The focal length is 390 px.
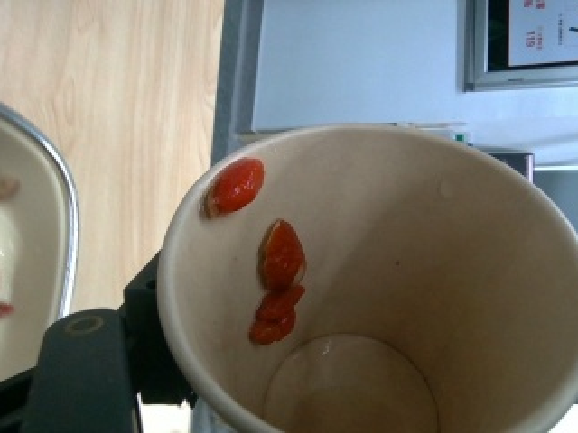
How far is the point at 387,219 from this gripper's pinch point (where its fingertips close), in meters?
0.012

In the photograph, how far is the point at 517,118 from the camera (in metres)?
1.245

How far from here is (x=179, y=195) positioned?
1.423 ft

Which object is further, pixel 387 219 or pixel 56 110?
pixel 56 110

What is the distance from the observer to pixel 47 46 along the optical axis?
0.970 feet

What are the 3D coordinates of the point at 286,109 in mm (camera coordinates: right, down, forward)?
(-6, -428, 1571)

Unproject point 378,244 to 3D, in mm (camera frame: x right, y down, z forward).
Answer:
(28, 9, 121)

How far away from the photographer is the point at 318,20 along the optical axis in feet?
5.042

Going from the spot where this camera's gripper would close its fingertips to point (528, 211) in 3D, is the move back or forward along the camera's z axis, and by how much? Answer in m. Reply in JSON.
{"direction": "back", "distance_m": 0.031}

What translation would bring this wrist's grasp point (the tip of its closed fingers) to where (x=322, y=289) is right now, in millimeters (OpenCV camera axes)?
(-6, 18, 21)

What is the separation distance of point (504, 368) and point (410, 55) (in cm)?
149.7

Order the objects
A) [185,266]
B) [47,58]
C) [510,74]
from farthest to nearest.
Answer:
1. [510,74]
2. [47,58]
3. [185,266]

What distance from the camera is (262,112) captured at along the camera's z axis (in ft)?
5.295

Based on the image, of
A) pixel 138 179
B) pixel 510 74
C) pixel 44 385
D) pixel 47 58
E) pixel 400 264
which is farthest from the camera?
pixel 510 74

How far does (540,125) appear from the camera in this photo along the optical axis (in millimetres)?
1287

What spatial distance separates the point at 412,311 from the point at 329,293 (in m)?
0.029

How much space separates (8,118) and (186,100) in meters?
0.308

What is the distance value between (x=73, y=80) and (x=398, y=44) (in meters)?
1.337

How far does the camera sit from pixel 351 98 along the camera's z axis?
146.6cm

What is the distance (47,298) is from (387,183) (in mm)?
147

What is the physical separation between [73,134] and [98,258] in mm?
103

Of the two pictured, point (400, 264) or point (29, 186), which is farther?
point (29, 186)

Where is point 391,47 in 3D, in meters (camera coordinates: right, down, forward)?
(0.378, -0.622, 1.415)

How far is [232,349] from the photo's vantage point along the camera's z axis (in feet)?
0.311

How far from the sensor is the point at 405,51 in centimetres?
139.4

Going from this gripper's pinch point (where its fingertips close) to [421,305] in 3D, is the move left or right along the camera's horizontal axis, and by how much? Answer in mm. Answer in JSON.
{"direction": "right", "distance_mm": 25}

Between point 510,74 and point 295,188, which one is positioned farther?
point 510,74
